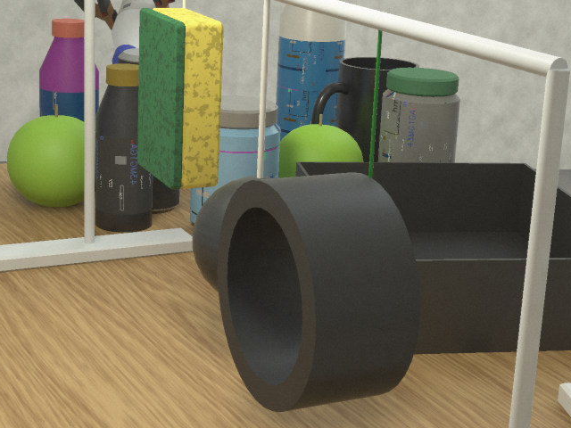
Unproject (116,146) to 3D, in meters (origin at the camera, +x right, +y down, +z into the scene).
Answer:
(-0.133, -0.053, 0.949)

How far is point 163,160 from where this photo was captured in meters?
0.668

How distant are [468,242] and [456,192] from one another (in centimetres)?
4.4

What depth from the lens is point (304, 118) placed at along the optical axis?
120.8cm

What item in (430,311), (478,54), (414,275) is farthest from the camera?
(430,311)

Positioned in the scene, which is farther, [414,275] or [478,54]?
[414,275]

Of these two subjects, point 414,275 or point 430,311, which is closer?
point 414,275

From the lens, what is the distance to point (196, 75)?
2.123 ft

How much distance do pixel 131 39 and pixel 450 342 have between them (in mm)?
658

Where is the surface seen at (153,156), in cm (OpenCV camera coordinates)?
(-7.5, -3.3, 68.4)

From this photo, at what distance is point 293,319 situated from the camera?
0.557 meters

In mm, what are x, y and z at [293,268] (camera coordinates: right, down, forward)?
(4, 26, 561)

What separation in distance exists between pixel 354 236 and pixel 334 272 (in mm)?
19

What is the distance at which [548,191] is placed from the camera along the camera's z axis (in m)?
0.407

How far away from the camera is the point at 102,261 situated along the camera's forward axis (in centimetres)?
89.7

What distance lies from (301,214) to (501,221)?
553mm

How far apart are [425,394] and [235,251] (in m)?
0.205

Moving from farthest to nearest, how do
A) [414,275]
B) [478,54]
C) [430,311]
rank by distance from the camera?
[430,311]
[414,275]
[478,54]

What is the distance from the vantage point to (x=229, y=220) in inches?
21.20

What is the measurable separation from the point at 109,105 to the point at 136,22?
1.232 ft

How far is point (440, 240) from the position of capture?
0.978 metres

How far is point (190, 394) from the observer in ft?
2.244
